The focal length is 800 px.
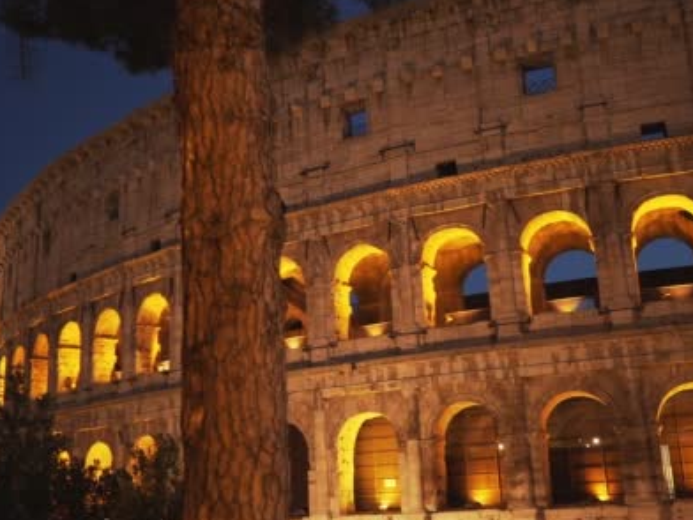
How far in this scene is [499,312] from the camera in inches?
624

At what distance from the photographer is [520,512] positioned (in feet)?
48.5

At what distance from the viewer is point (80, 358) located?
23.1m

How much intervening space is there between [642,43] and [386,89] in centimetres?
543

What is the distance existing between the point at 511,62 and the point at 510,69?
155 mm

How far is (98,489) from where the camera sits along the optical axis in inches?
348

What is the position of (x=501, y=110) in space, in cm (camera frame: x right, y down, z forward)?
(326, -315, 1695)

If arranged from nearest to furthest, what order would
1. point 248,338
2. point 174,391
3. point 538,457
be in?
point 248,338, point 538,457, point 174,391

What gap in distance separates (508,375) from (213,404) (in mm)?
12057

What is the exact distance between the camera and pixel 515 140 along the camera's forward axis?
54.7 feet

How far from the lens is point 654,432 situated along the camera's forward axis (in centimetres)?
1430

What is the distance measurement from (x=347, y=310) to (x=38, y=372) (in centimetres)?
1279

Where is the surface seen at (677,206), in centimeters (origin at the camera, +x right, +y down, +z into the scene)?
(647, -105, 1576)

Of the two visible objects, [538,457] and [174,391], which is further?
[174,391]

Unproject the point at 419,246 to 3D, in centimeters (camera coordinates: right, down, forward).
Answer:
(154, -28, 1684)

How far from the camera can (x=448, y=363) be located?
15.9 m

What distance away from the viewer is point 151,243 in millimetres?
21561

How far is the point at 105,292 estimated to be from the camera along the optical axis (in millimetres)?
22157

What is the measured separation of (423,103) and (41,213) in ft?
49.1

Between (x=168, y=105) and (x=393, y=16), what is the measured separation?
7.02 meters

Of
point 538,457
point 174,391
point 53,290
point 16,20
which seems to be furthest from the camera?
point 53,290

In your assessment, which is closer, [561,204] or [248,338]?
[248,338]

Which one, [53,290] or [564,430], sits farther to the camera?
[53,290]
